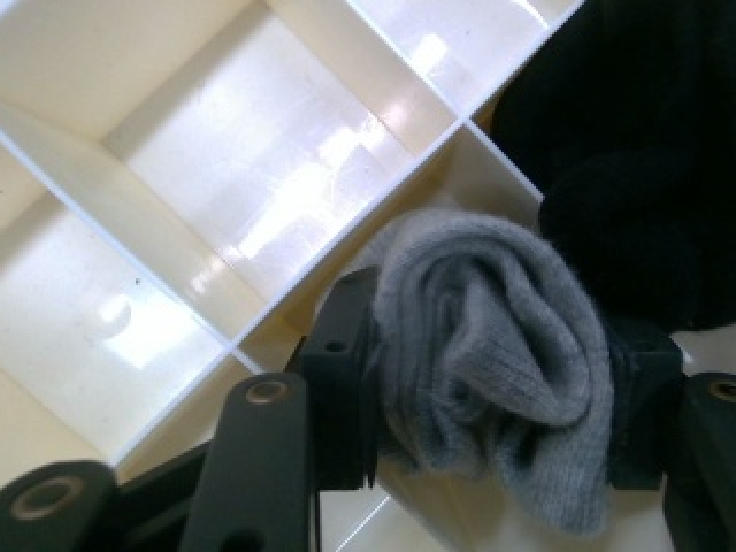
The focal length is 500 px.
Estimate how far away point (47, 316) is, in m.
0.124
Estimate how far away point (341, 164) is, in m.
0.133
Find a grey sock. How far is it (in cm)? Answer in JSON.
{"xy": [493, 355], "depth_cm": 6.2}
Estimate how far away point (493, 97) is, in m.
0.095
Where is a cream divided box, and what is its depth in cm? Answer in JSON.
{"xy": [187, 143], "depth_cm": 12.7}
